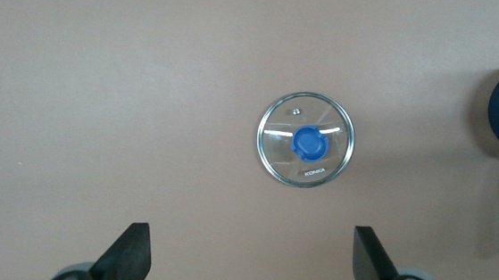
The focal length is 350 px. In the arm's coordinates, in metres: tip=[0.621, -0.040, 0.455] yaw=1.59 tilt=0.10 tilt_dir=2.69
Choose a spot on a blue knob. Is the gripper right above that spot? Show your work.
Blue knob: at (310, 144)
Where the gripper would land: (257, 150)
Error right in the picture ≈ 0.086 m
Error up in the picture ≈ 0.012 m
Picture right, in the arm's axes = (cos(yaw), sin(yaw)) = (cos(1.59), sin(1.59)) = (-0.019, 1.000)
Picture up, in the arm's axes = (-sin(yaw), cos(yaw)) = (-1.000, -0.019)
Move = error right · picture right + error up · picture up = 0.086 · (-0.019, 1.000) + 0.012 · (-1.000, -0.019) = (-0.014, 0.086) m
Target = tip + move = (0.621, -0.040) + (-0.014, 0.086) = (0.607, 0.046) m
Distance to move = √((-0.014)² + 0.086²) = 0.087 m
Lined up (within 0.02 m)? 0.087 ≥ 0.02, so no
